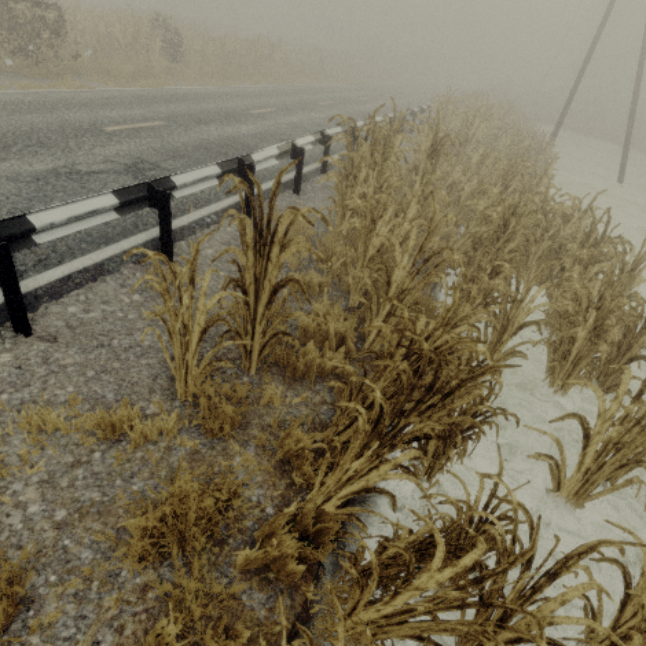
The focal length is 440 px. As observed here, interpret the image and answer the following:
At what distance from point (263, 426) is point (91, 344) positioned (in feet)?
6.20

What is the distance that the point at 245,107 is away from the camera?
591 inches

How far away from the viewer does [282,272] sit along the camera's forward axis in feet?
20.5

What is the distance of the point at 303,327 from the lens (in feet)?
15.7

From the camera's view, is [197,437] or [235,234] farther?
[235,234]

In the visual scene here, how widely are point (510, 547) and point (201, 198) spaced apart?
698 centimetres

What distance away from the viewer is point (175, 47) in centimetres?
2114

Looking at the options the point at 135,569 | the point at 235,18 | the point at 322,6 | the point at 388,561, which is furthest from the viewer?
the point at 322,6

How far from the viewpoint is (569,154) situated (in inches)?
1227

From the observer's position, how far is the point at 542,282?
7402 millimetres

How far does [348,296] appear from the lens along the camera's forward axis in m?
5.99

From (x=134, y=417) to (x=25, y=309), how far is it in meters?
1.56

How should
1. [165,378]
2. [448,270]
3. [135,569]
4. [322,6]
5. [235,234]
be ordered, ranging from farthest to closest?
[322,6], [448,270], [235,234], [165,378], [135,569]

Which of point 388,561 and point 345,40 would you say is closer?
point 388,561

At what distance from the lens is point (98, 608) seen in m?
2.49

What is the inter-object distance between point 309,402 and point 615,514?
10.8ft

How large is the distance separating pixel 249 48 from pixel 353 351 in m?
25.0

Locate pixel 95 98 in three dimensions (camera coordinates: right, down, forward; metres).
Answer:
(-5.75, -5.72, 12.31)

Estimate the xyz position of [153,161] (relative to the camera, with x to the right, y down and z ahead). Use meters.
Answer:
(-3.05, -2.92, 8.60)

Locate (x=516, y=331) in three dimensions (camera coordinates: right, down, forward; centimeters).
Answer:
(243, 12, 530)

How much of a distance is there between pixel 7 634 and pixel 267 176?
8411mm

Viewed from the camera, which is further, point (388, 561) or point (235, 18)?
point (235, 18)
